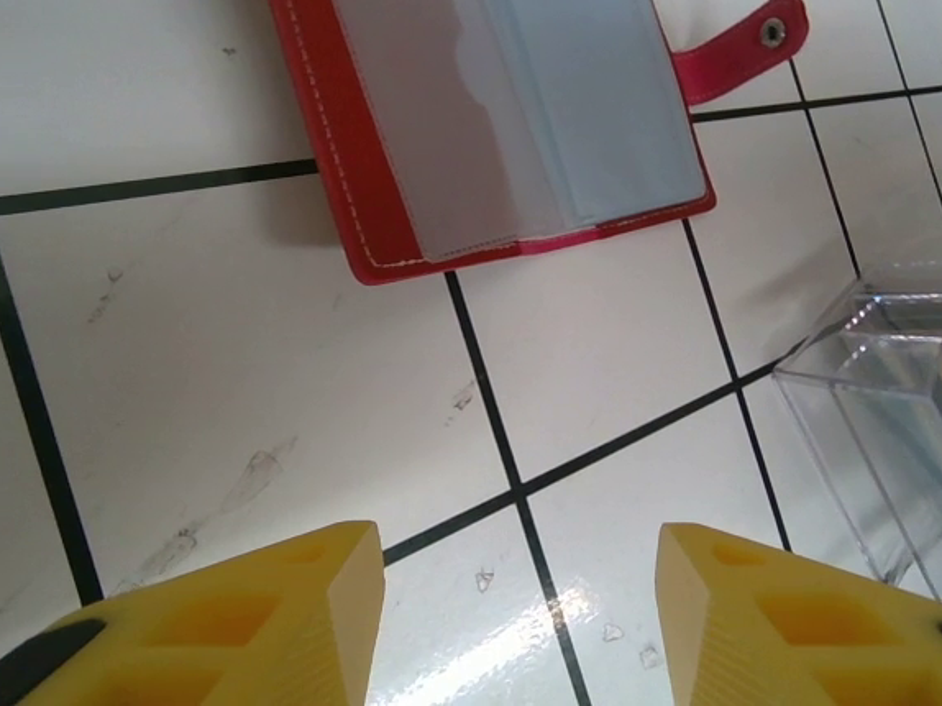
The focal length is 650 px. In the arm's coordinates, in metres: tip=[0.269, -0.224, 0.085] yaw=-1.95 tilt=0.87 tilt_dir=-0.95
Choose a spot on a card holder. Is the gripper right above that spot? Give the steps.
Card holder: pixel (499, 82)
Where the gripper would land: (348, 520)
Offset right in the image ≈ 0.033 m
Offset up in the image ≈ 0.123 m
Image right, in the arm's axes = (cos(yaw), sin(yaw)) = (cos(-1.95), sin(-1.95)) = (-0.370, -0.929)
Image up, in the arm's axes = (-sin(yaw), cos(yaw)) = (0.929, -0.370)
Move = offset right × image right + offset up × image up = 0.033 × (-0.370, -0.929) + 0.123 × (0.929, -0.370) = (0.102, -0.076) m
New position = tip + move = (0.269, -0.224) + (0.102, -0.076) = (0.371, -0.300) m
Distance to move = √(0.102² + (-0.076)²) = 0.127 m
Lined up (within 0.02 m)? 0.127 ≥ 0.02, so no
